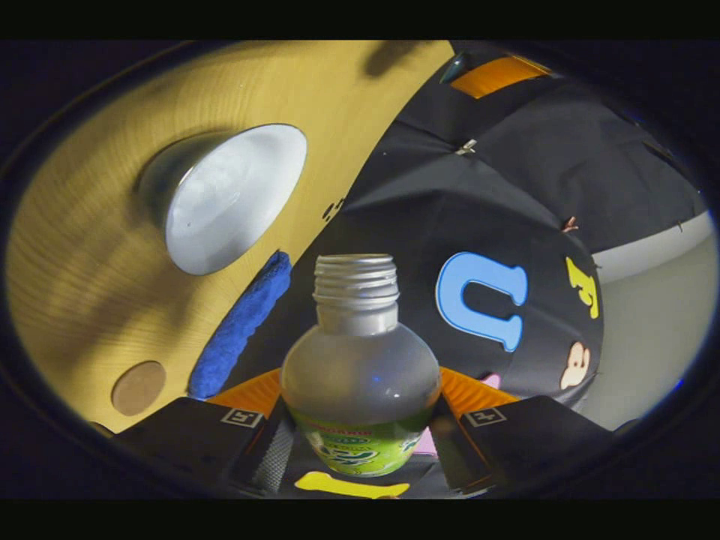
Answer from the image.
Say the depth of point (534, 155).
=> About 0.463 meters.
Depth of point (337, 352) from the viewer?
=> 0.079 meters.
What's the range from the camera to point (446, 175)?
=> Estimated at 0.563 meters.
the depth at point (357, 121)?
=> Approximately 0.286 meters.
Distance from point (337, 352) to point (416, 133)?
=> approx 0.705 meters
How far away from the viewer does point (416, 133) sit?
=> Depth: 0.564 meters.
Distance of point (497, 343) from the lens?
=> Maybe 0.539 meters.
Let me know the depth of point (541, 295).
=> Somewhere near 0.526 meters.
